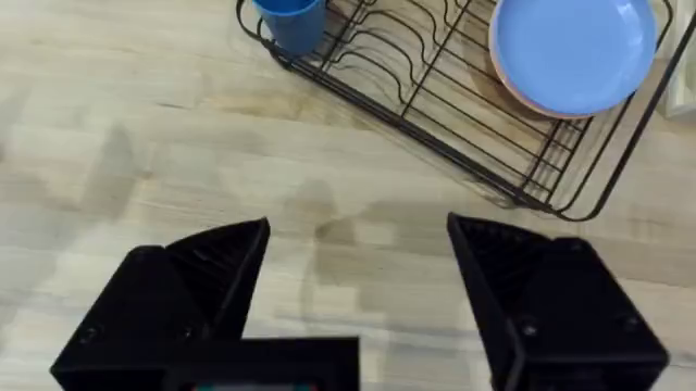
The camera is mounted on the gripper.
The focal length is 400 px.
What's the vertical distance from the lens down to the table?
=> 465 mm.
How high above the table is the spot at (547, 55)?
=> 36 mm.
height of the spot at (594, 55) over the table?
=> 38 mm.
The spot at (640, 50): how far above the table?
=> 51 mm.
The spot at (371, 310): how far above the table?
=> 0 mm.
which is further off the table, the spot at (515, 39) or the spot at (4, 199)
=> The spot at (515, 39).
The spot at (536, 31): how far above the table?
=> 39 mm.
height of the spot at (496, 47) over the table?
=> 53 mm.
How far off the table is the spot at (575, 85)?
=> 37 mm.
